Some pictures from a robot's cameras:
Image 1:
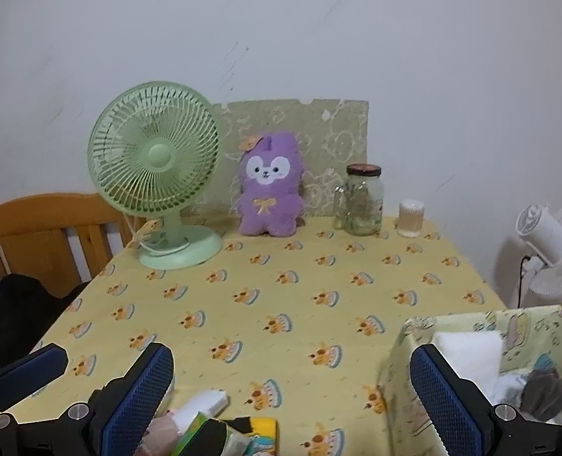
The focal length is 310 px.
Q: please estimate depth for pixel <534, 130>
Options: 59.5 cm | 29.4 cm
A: 59.5 cm
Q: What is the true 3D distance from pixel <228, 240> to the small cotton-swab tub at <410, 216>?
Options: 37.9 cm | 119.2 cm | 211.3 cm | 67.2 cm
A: 37.9 cm
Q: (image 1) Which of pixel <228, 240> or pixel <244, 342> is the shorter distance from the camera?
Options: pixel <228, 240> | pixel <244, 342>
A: pixel <244, 342>
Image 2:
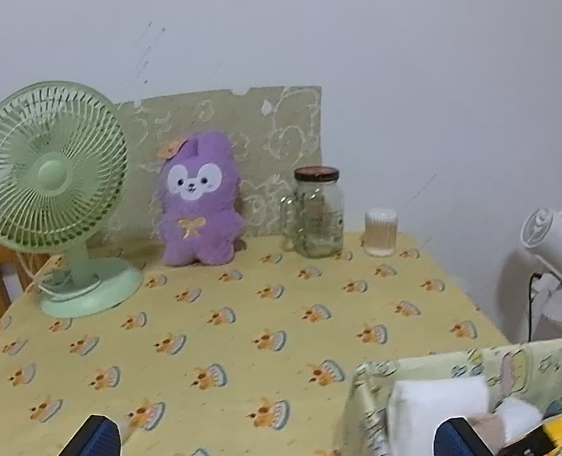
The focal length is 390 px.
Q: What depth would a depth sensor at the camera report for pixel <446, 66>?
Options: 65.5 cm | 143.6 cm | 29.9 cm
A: 65.5 cm
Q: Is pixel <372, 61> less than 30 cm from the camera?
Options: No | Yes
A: No
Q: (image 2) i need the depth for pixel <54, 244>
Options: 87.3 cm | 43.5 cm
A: 43.5 cm
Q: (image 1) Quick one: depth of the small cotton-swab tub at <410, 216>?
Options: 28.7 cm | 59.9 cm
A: 59.9 cm
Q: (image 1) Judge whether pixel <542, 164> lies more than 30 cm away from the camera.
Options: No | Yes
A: Yes
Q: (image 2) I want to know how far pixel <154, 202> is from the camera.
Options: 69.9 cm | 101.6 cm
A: 69.9 cm
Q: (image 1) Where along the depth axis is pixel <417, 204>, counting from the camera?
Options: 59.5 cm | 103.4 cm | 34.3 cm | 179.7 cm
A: 59.5 cm
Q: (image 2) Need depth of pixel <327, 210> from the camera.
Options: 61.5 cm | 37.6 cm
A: 61.5 cm
